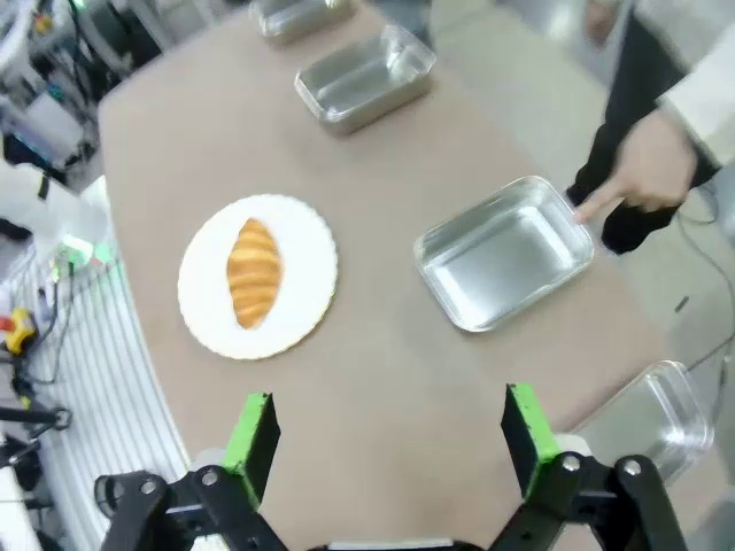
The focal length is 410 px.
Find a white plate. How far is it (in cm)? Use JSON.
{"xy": [302, 235], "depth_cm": 52.8}
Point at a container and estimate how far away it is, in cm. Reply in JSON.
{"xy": [511, 249], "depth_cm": 48.6}
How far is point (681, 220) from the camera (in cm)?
130.8
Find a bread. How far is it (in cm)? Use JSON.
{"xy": [254, 263], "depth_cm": 48.5}
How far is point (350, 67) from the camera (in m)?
0.600
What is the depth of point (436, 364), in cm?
46.3
